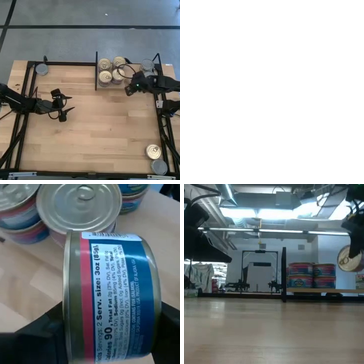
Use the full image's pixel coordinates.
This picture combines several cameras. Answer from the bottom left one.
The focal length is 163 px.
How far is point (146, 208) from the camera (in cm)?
25.8
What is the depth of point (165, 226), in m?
0.250
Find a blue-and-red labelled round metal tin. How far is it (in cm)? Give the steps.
Position in the image: (109, 296)
Endpoints: (63, 297), (160, 297)
Size in pixels = 160 − 63 = 97 px
True size ≈ 4.4 cm
Depth = focal length × true size ÷ size in pixels = 163 × 4.4 ÷ 97 = 7.4 cm
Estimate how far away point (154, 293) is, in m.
0.075
